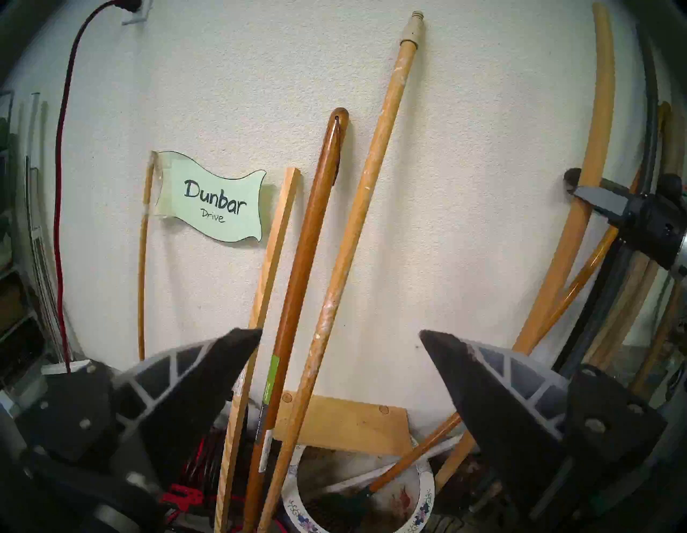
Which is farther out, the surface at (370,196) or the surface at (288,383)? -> surface at (288,383)
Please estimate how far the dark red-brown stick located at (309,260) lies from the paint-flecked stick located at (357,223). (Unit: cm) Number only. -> 10.4
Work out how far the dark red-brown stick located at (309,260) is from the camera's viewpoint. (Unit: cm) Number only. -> 42.2
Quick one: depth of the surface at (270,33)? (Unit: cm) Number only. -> 37.3
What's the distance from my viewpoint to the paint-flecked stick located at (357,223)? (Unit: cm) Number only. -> 37.5
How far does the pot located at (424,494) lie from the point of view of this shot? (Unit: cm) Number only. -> 52.2
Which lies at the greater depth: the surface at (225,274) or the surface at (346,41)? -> surface at (225,274)
